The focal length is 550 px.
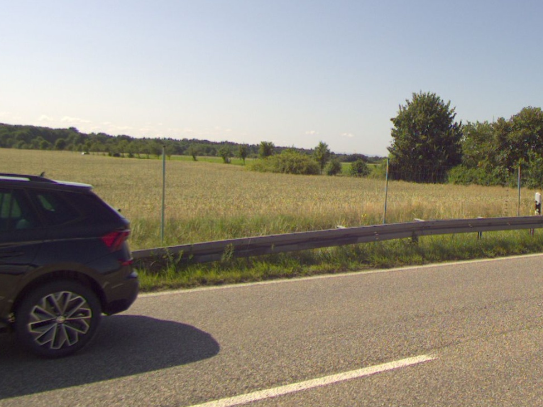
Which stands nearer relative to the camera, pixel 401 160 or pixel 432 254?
pixel 432 254

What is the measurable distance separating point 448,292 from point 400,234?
309 centimetres

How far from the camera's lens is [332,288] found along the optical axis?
319 inches

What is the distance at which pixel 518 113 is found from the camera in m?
48.1

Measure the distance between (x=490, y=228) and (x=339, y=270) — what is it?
5.86 metres

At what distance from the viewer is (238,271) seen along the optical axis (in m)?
5.87

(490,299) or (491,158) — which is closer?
(490,299)

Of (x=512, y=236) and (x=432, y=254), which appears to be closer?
(x=432, y=254)

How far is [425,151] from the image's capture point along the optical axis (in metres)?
58.8

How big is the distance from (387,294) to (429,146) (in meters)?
53.5

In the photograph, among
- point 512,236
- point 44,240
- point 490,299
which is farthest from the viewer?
point 512,236

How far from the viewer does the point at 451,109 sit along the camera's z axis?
2288 inches

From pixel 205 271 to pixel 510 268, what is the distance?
245 inches

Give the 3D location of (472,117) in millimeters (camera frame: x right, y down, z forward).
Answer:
(26350, -10890, 68522)

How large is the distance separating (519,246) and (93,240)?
31.5ft

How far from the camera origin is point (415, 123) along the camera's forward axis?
192 feet

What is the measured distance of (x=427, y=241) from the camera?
11.3m

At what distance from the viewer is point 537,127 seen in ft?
154

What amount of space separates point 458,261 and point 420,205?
8752 mm

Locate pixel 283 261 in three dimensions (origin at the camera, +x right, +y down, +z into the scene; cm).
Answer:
(22, 91, 914)

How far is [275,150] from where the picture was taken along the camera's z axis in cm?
7554

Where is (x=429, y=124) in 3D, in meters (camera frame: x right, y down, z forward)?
(16.78, -8.00, 56.16)

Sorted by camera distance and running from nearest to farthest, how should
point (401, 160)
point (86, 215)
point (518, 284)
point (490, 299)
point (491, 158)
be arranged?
1. point (86, 215)
2. point (490, 299)
3. point (518, 284)
4. point (491, 158)
5. point (401, 160)
